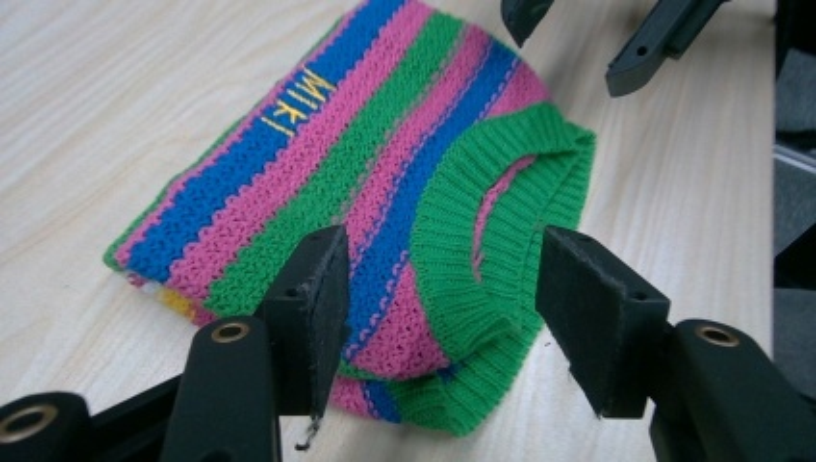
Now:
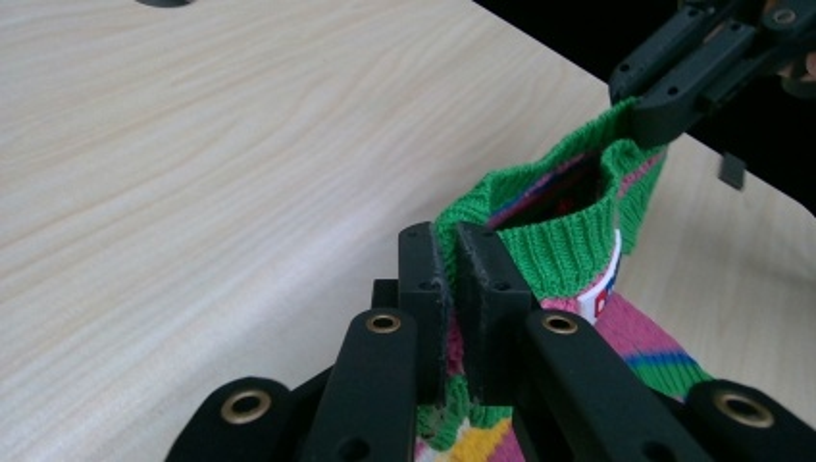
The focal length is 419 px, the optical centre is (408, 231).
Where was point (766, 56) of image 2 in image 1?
moved
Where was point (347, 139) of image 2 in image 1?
[161, 0]
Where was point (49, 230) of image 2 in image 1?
out of view
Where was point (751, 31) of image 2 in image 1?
moved
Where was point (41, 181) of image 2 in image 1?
out of view
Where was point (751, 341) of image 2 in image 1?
[684, 102]
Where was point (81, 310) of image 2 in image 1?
out of view
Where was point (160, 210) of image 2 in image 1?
out of view
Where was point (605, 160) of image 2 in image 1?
moved
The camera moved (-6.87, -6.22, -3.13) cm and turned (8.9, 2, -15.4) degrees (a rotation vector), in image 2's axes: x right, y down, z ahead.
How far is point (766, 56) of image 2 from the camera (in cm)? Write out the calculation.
In image 1: it moved, so can't triangulate
Depth: about 12.7 cm
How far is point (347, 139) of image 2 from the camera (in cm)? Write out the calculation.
In image 1: (161, 0)
Lens distortion: small
Corrected for the turn = (161, 0) rotated by (-8.9, -2, 15.4) degrees = (220, 21)
Parallax in x = 220 - 347 = -127 px
Pixels from centre = 220 - 408 = -188 px
Depth = (focal length * move right - pixels from centre * move ahead) / parallax = (419 * (-6.87) - (-188) * (-3.13)) / (-127) = (-2878.53 - 588.44) / (-127) = -3466.97 / (-127) = 27.3 cm
